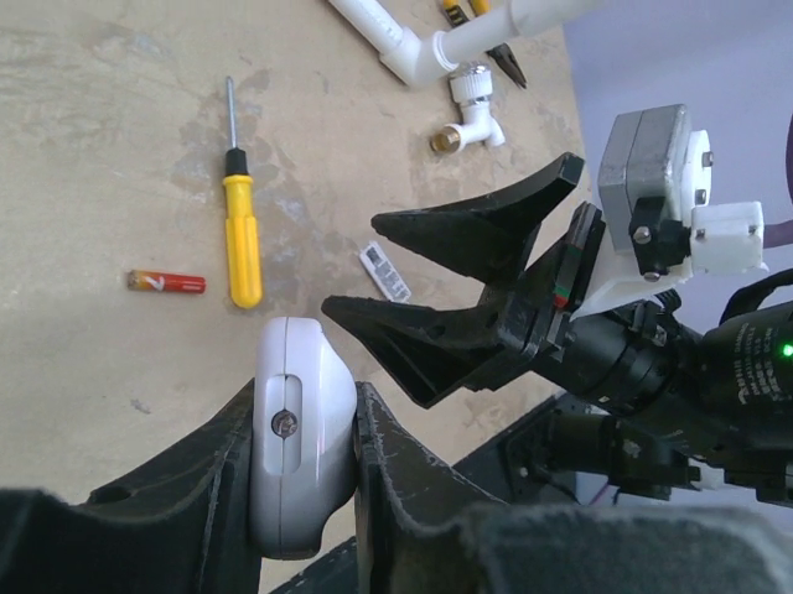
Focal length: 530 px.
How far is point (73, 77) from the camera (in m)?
0.283
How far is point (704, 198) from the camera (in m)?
0.183
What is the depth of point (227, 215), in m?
0.339
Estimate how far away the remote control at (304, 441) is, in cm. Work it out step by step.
Physical span ≈ 4.7 cm
Edge pixels: (300, 559), (310, 318)
Span in the image = √((310 - 300)² + (559 - 318)²) = 241 px
Distance = focal length · physical span / span in the image = 530 · 4.7 / 241 = 10.3 cm
